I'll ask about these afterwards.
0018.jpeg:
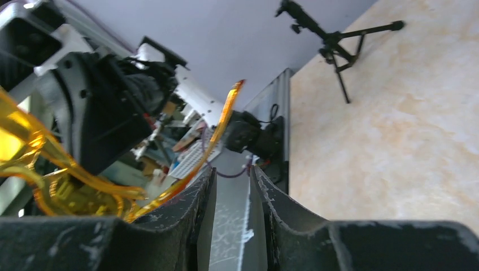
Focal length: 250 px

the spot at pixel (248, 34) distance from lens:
27.9 inches
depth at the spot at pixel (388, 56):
17.1 inches
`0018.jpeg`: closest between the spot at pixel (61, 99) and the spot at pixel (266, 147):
the spot at pixel (61, 99)
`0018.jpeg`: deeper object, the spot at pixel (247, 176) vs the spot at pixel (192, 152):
the spot at pixel (192, 152)
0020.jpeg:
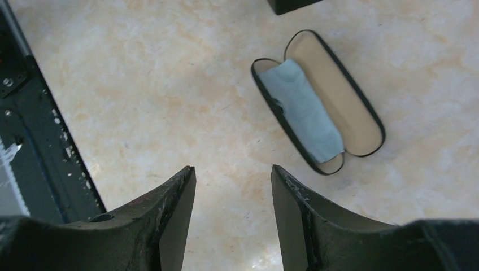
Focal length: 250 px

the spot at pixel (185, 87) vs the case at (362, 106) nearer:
the case at (362, 106)
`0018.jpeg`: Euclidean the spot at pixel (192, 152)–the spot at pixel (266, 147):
15.0 inches
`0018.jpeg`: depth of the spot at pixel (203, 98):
21.6 inches
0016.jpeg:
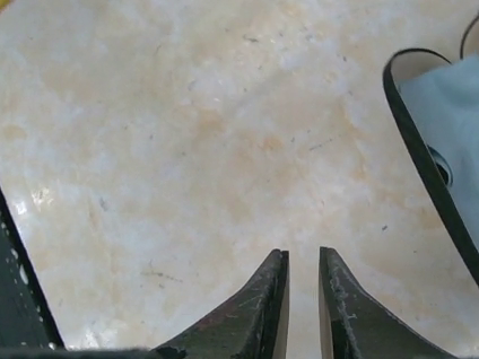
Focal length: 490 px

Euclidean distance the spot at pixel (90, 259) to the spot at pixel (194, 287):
3.4 inches
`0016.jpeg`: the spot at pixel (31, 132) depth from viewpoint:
15.8 inches
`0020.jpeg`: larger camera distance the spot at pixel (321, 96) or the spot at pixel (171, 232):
the spot at pixel (321, 96)
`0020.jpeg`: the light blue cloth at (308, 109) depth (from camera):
11.8 inches
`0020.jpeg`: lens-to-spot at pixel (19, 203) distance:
15.6 inches
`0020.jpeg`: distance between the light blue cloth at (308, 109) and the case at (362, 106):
2.3 inches
